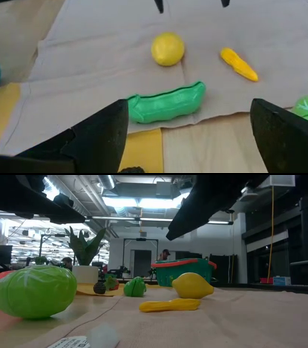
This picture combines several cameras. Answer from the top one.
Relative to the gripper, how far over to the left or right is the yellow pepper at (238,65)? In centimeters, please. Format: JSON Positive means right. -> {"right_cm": 7.8}
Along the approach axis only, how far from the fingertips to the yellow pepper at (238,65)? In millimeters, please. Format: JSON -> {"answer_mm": 183}
